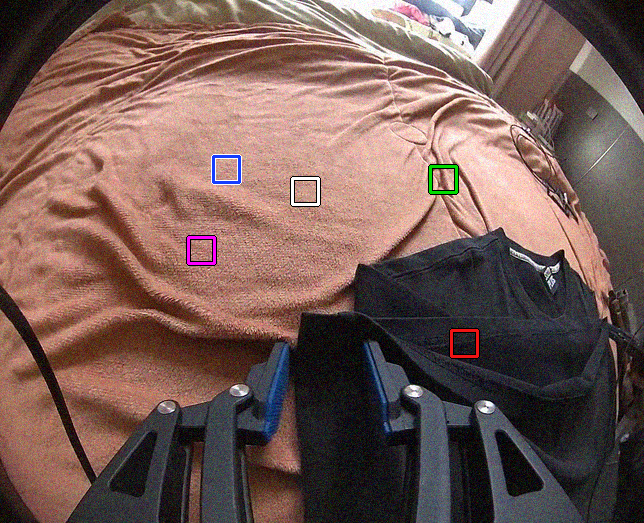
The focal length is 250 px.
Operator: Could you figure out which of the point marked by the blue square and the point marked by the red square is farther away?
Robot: The point marked by the blue square.
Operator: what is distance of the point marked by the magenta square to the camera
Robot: 0.127 meters.
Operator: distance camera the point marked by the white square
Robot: 0.168 meters.
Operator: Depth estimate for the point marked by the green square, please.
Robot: 0.224 meters.
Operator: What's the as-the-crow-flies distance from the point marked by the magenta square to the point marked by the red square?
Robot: 0.162 meters.
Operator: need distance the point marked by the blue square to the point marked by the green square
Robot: 0.209 meters.
